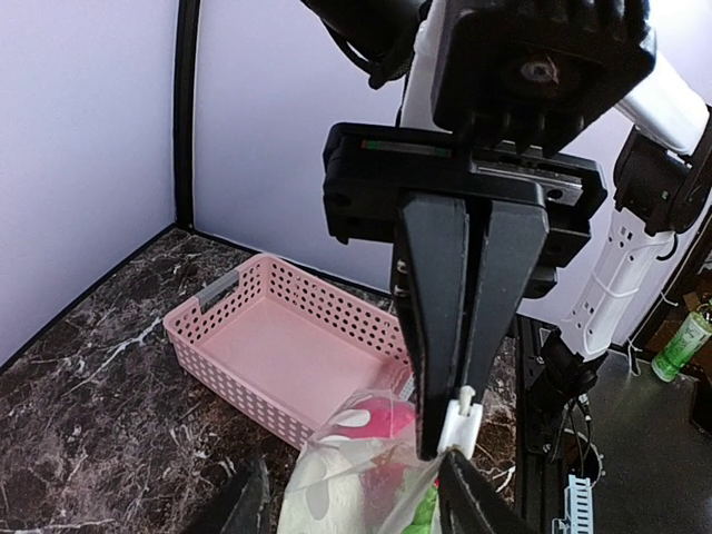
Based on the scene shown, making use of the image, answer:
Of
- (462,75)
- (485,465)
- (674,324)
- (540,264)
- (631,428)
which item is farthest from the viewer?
(674,324)

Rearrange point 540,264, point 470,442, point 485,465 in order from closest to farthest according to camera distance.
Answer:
point 470,442 → point 540,264 → point 485,465

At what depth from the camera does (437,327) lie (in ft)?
0.34

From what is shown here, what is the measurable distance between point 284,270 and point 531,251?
499mm

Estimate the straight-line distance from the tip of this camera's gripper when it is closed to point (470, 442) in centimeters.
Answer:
3.2

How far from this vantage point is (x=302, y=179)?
690mm

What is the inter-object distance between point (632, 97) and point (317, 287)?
0.46 meters

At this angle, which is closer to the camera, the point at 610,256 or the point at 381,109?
the point at 610,256

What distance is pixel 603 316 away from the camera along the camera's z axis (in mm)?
370

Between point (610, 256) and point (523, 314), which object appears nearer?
point (610, 256)

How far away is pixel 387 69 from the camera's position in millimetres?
160

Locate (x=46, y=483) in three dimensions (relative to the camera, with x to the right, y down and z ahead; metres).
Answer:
(-0.341, 0.244, 0.291)

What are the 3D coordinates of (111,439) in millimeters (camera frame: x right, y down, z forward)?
(-279, 203, 363)

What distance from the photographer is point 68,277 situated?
20.35 inches

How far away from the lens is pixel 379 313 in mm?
516

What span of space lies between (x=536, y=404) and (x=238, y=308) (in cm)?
47.1

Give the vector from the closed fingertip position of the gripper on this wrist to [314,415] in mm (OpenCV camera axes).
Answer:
(-43, 131, 366)

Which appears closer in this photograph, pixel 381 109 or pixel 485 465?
pixel 485 465

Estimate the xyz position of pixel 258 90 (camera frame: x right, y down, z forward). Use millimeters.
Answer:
(-158, -320, 625)

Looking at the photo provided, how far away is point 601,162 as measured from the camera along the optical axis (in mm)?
507

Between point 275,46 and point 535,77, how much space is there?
646 mm

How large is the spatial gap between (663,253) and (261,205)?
2.210 ft

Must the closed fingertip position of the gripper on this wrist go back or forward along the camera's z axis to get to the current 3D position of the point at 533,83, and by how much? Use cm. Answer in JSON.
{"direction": "back", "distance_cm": 3.3}

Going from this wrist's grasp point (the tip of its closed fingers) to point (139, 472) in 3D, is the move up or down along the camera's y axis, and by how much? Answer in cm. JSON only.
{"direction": "down", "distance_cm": 17.4}

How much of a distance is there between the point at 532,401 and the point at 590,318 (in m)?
0.18

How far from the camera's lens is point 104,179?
544mm

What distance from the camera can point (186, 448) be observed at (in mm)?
384
